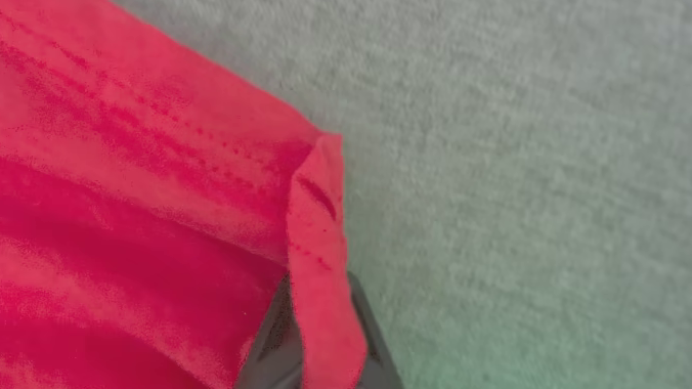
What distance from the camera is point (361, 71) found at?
11.1 centimetres

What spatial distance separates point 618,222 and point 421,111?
4.7cm

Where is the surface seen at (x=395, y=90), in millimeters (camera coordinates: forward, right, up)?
(111, 11, 22)

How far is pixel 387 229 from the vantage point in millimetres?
109

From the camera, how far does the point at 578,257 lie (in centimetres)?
10.8

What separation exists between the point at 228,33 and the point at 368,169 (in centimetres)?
4.3

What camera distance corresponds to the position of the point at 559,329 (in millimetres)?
107

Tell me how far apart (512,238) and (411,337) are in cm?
3.0

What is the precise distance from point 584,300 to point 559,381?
0.02m

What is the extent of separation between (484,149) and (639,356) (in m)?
0.05

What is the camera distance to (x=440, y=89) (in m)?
0.11

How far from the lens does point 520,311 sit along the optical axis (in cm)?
10.8

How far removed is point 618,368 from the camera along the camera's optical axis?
0.10 meters

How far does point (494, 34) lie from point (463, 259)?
4.9 centimetres

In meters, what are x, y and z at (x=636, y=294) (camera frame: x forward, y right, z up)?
(0.106, 0.059, -0.020)

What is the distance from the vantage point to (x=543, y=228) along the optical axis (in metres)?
0.11

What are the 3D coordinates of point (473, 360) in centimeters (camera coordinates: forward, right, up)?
(10.6, 2.6, -3.4)

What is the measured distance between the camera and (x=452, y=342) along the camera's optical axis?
0.11 metres
